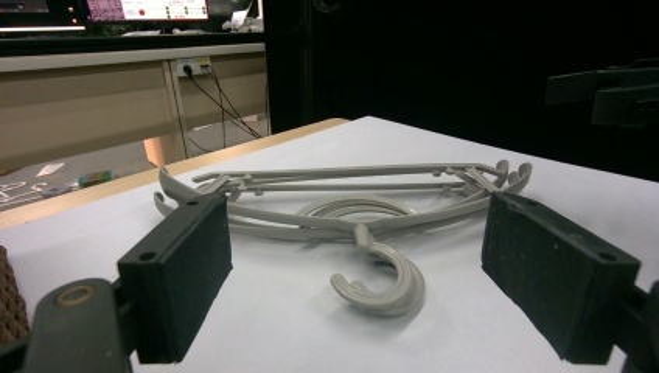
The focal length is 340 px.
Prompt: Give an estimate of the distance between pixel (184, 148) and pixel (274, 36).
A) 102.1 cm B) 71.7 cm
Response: B) 71.7 cm

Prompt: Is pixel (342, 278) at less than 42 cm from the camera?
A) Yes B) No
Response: A) Yes

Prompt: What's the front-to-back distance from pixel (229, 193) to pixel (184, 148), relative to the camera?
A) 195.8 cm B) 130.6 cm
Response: B) 130.6 cm

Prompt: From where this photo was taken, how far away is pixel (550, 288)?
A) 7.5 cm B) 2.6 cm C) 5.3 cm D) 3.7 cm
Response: A) 7.5 cm

